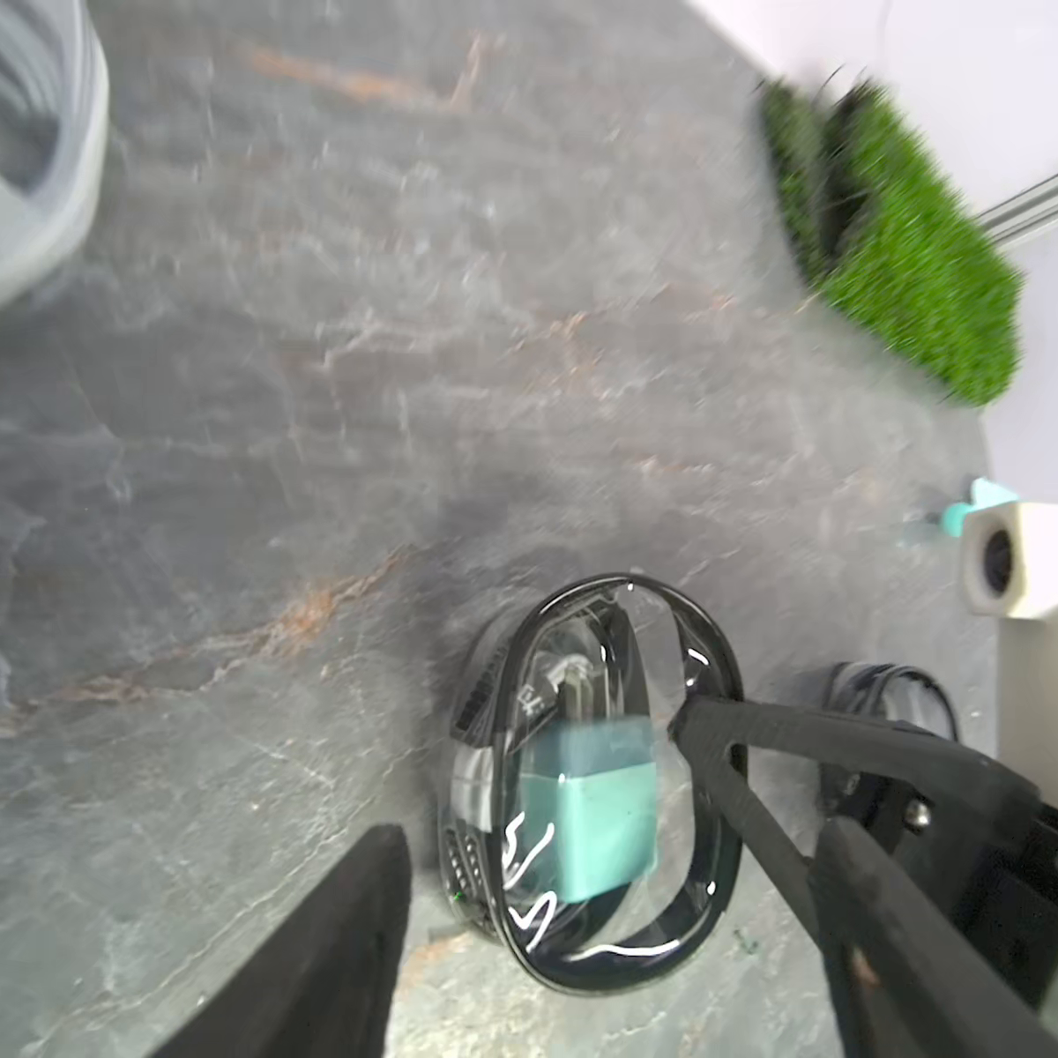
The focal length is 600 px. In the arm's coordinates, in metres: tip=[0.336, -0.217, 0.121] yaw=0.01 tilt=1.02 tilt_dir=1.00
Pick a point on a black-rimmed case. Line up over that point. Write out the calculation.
Black-rimmed case: pixel (719, 879)
Where the gripper would land: (600, 858)
Offset right in the picture ≈ 0.078 m
Offset up in the picture ≈ -0.019 m
Picture right, in the arm's axes = (cos(yaw), sin(yaw)) = (cos(0.01), sin(0.01)) = (1.000, 0.010)
Picture up, in the arm's axes = (-sin(yaw), cos(yaw)) = (-0.010, 1.000)
Move = offset right × picture right + offset up × picture up = 0.078 × (1.000, 0.010) + (-0.019) × (-0.010, 1.000) = (0.078, -0.018) m
Target = tip + move = (0.336, -0.217) + (0.078, -0.018) = (0.414, -0.235) m
Length of the move = √(0.078² + (-0.018)²) = 0.080 m
Lined up before the move (within 0.02 m)? 0.080 ≥ 0.02, so no
